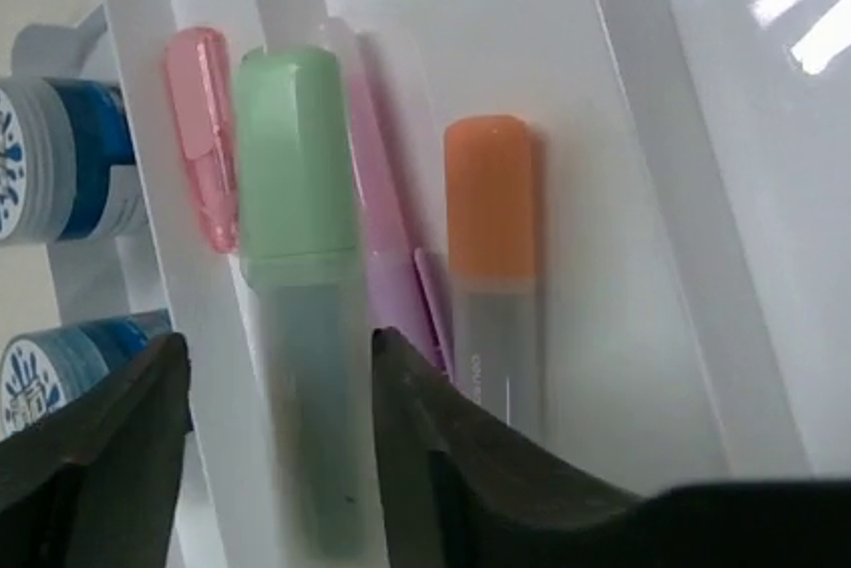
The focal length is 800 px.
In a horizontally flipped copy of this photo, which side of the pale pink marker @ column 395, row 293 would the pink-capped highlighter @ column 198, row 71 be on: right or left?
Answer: right
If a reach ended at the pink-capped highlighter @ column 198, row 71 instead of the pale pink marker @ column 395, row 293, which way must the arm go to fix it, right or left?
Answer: right
